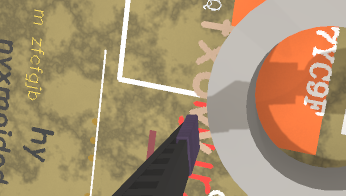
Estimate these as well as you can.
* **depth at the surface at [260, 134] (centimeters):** 17.1
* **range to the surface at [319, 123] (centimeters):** 16.7
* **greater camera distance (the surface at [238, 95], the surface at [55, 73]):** surface at [55, 73]
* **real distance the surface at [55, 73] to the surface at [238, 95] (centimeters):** 11.6
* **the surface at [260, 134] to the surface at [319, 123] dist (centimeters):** 3.2
